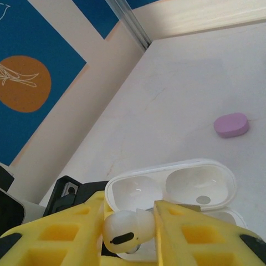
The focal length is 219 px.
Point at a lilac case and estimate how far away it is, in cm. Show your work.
Location: (231, 125)
Opposite edges: (228, 114), (234, 136)
Apparent span = sqrt((234 - 228)**2 + (136 - 114)**2) = 23 px
Real span ~ 4.5 cm
Depth = focal length * real span / apparent span = 219 * 4.5 / 23 = 42.8 cm
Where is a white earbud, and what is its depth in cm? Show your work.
Location: (125, 231)
Opposite edges: (103, 231), (154, 231)
Apparent span = 154 - 103 = 51 px
Real span ~ 1.8 cm
Depth = focal length * real span / apparent span = 219 * 1.8 / 51 = 7.7 cm
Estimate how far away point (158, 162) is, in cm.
48.4
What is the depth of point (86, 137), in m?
0.722
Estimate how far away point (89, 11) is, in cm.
70.8
